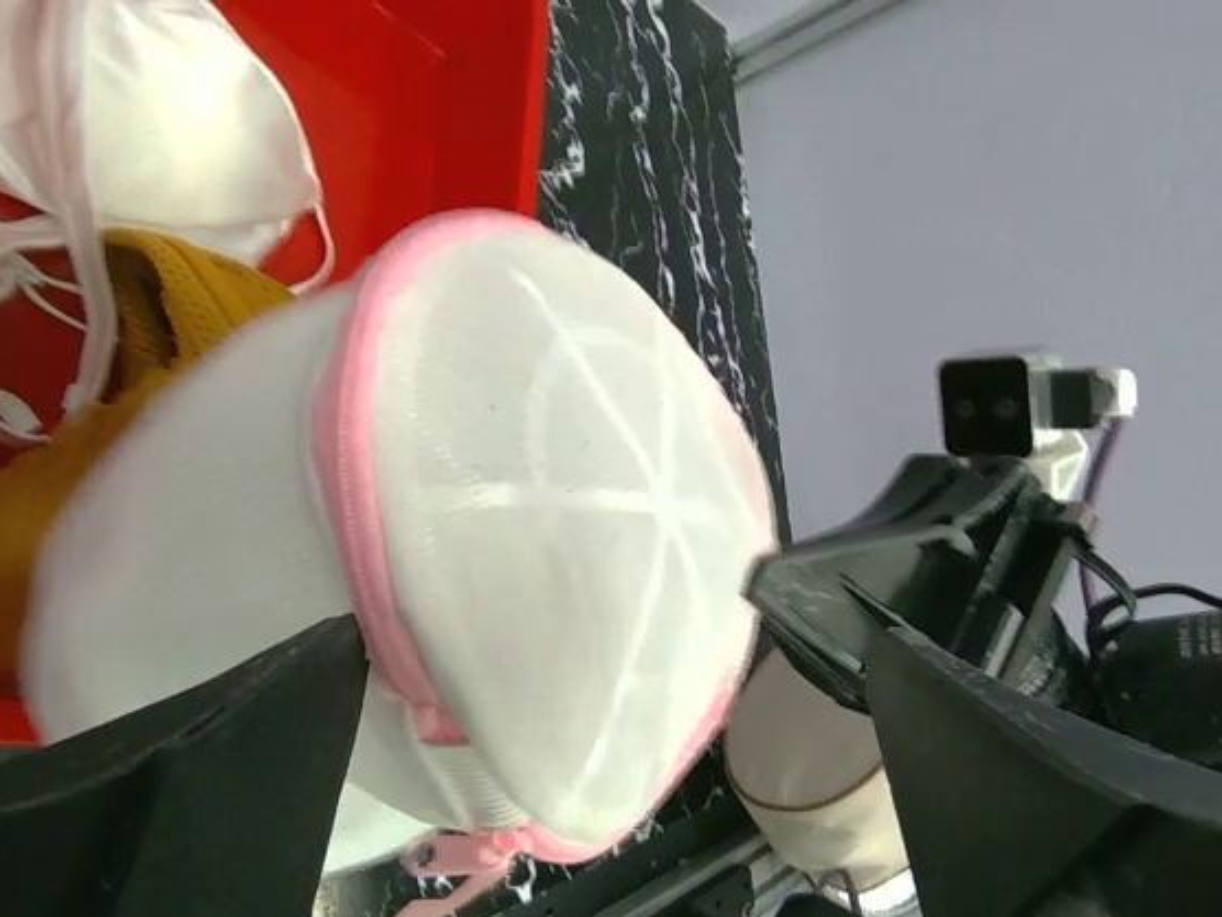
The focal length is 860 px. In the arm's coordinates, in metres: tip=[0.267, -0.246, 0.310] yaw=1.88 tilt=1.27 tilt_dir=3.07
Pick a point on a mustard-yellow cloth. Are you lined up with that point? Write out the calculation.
Mustard-yellow cloth: pixel (181, 295)
Spot straight below the gripper: (499, 654)
Offset right in the image: about -0.004 m
Offset up in the image: about 0.132 m
Image right, in the arm's axes = (cos(yaw), sin(yaw)) = (cos(1.88), sin(1.88)) = (-0.304, 0.953)
Image up, in the arm's axes = (-sin(yaw), cos(yaw)) = (-0.953, -0.304)
Move = offset right * image right + offset up * image up = -0.004 * (-0.304, 0.953) + 0.132 * (-0.953, -0.304) = (-0.125, -0.044) m
New position = tip + move = (0.267, -0.246) + (-0.125, -0.044) = (0.142, -0.290) m
Length of the move = sqrt((-0.125)^2 + (-0.044)^2) = 0.133 m
Lined up (within 0.02 m)? 0.133 >= 0.02, so no
